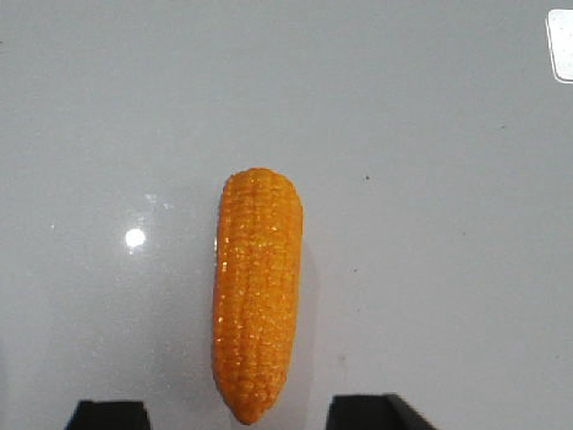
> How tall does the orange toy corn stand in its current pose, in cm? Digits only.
4.3
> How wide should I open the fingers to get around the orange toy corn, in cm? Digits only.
4.1
